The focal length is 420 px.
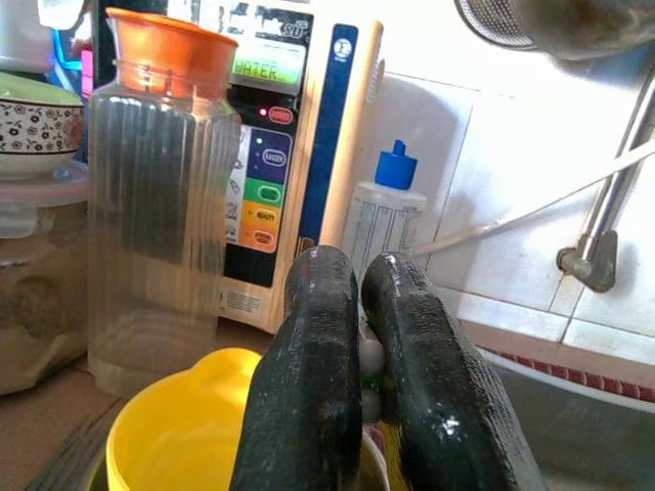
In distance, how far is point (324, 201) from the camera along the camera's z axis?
0.327 m

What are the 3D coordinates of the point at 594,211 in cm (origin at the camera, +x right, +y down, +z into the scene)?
(29.2, -3.9, 45.0)

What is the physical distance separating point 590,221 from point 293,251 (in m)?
0.338

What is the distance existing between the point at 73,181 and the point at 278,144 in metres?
0.142

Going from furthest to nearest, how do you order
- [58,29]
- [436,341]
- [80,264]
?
[58,29], [80,264], [436,341]

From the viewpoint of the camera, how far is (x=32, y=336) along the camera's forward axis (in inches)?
10.25

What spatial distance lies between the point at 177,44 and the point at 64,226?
0.437 feet

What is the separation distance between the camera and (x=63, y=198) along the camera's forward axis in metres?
0.256

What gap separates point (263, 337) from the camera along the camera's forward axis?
381 millimetres

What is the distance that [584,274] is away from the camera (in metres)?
0.436

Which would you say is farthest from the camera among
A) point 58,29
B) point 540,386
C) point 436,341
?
point 540,386

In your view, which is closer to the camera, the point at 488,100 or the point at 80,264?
the point at 80,264

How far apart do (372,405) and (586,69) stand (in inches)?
19.73

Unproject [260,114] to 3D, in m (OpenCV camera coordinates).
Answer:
(-0.053, -0.101, 0.313)

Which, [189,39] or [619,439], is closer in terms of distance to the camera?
[189,39]

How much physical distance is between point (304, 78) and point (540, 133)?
29.9cm

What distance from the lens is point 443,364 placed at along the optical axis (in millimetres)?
61

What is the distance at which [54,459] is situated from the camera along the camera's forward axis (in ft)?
0.793

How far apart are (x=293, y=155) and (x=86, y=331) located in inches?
7.79

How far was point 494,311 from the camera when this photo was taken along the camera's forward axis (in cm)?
52.1

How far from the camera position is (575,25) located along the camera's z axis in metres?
0.340

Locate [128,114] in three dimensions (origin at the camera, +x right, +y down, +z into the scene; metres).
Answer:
(-0.113, -0.074, 0.230)
